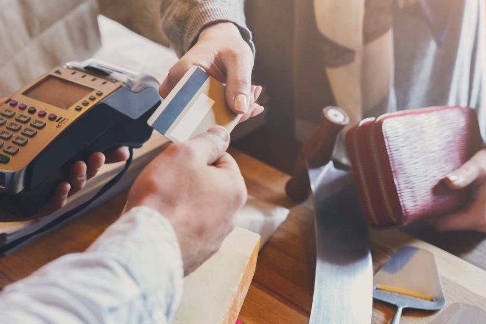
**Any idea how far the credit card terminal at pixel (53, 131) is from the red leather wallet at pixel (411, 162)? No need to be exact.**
31 cm.

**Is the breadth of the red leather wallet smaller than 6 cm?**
Nope.

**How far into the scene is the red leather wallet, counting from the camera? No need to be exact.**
68 cm.

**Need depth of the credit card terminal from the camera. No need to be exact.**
64 cm.

